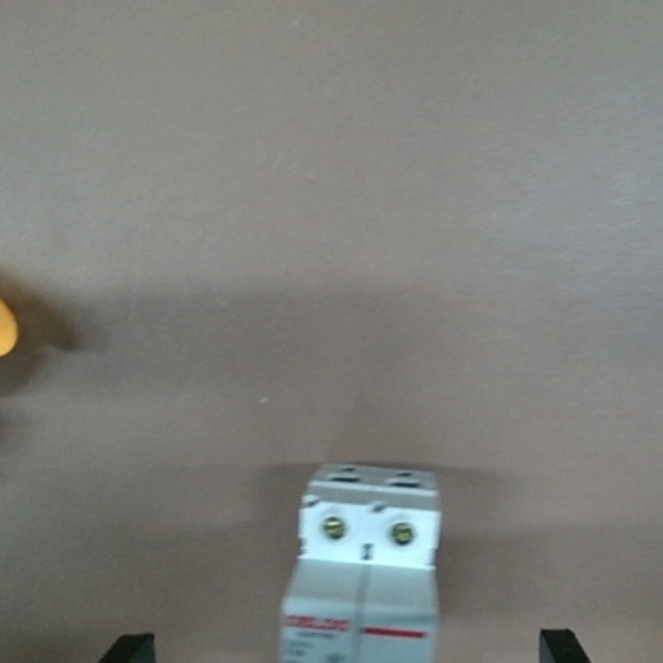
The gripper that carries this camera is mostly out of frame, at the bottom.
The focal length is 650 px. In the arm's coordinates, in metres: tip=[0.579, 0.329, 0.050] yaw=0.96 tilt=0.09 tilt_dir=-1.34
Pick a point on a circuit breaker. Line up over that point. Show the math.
Circuit breaker: pixel (357, 650)
Going straight down, the gripper lands at: (348, 643)
Gap right in the picture ≈ 0.004 m
Gap up in the picture ≈ 0.004 m
Picture right, in the arm's axes = (cos(yaw), sin(yaw)) = (cos(0.96), sin(0.96)) = (0.574, 0.819)
Picture up, in the arm's axes = (-sin(yaw), cos(yaw)) = (-0.819, 0.574)
Move = gap right · picture right + gap up · picture up = 0.004 · (0.574, 0.819) + 0.004 · (-0.819, 0.574) = (-0.001, 0.006) m
Goal = tip + move = (0.579, 0.329) + (-0.001, 0.006) = (0.578, 0.335) m
Length of the move = √((-0.001)² + 0.006²) = 0.006 m
Lined up before moving (within 0.02 m)? 0.006 < 0.02, so yes
